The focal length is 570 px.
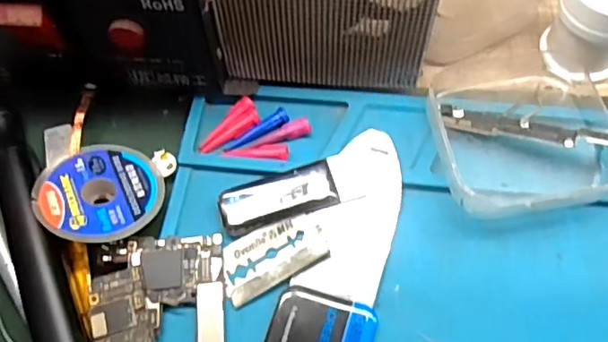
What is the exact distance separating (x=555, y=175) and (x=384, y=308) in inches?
3.29

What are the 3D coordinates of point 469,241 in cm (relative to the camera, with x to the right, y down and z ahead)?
(6.1, 2.6, 20.8)

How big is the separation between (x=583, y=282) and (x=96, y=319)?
0.552 feet

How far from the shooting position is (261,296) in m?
0.201

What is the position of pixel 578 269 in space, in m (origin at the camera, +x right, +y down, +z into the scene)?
(0.098, 0.035, 0.201)

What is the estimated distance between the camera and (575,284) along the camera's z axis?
0.652ft

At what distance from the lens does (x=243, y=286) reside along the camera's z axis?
20.2 cm

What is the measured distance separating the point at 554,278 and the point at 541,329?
0.019 meters

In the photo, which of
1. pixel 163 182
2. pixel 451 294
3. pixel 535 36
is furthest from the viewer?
pixel 535 36

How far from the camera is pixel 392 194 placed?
21.4cm

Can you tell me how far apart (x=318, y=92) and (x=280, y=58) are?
0.022 meters

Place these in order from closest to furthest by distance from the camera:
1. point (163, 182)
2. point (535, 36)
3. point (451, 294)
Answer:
point (451, 294), point (163, 182), point (535, 36)

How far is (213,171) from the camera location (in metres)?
0.226

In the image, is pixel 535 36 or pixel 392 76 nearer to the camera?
pixel 392 76

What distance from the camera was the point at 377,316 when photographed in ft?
0.641

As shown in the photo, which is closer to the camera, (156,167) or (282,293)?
(282,293)

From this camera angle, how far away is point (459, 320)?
195 millimetres

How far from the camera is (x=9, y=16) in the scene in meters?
0.196

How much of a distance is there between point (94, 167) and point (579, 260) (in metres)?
0.184

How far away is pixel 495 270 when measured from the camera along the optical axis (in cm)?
20.2

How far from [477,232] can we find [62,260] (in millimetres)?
150

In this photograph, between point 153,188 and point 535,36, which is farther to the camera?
point 535,36

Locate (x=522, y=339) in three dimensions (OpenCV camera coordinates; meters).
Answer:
(0.073, 0.057, 0.191)
